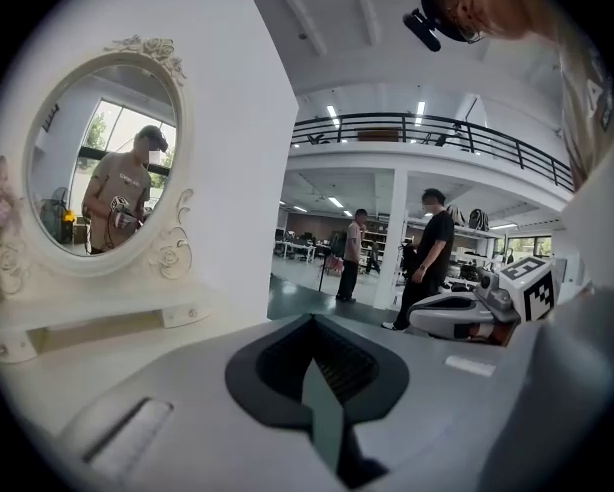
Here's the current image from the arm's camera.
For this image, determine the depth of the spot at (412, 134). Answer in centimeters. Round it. The camera is 218 cm from the spot at (412, 134).
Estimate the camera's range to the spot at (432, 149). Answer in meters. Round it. 1.79 m from the camera.
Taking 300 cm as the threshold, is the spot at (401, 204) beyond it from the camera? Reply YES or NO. NO
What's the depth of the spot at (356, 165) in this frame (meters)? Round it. About 2.44 m from the camera.
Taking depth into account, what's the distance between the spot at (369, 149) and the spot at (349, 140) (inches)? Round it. Looks like 30 in.
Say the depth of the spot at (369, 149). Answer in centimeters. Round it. It's roughly 226 cm from the lens.
